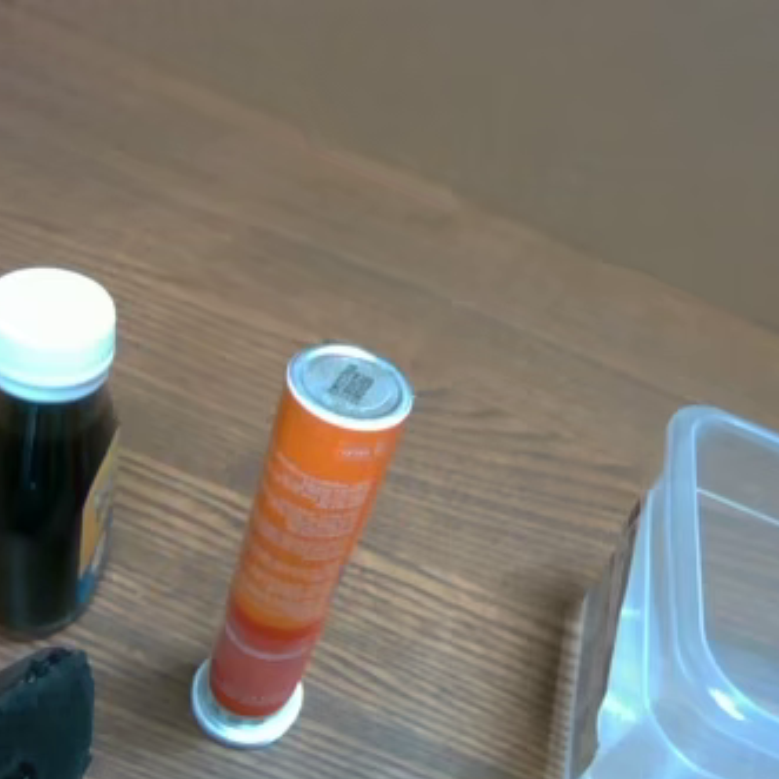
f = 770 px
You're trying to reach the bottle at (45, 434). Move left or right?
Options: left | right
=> left
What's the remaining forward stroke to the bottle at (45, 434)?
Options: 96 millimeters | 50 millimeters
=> 96 millimeters
